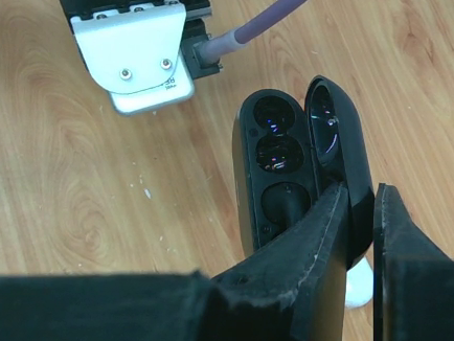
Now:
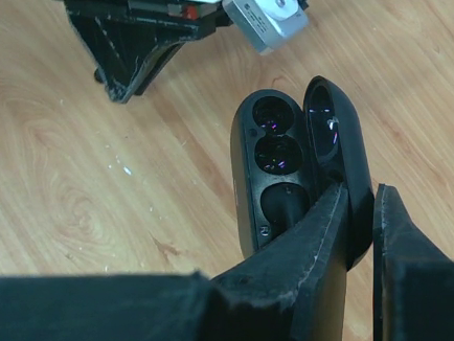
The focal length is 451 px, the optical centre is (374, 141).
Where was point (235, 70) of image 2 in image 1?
hidden
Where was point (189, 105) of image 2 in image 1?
[223, 140]
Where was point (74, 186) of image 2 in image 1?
[91, 197]
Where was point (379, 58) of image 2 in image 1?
[408, 136]
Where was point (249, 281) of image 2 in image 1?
on the gripper
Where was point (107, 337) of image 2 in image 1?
on the gripper
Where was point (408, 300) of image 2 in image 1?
on the gripper
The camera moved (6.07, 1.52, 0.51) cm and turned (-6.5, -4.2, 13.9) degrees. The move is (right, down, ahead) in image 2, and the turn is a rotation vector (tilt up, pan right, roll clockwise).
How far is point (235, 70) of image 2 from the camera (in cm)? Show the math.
Match in image 1: hidden, so can't triangulate
Depth by eye ≈ 43.6 cm
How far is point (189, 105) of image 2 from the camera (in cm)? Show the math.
Match in image 1: (223, 140)
Lens distortion: small
With the camera's turn undone = (223, 140) rotated by (6.5, 4.2, -13.9) degrees = (256, 121)
Parallax in x = 256 − 189 = 67 px
Pixels from centre = 256 − 374 = -118 px
Depth = (focal length × move right − pixels from centre × move ahead) / parallax = (451 × 6.07 − (-118) × 0.51) / 67 = (2737.57 − (-60.18)) / 67 = 2797.75 / 67 = 41.8 cm
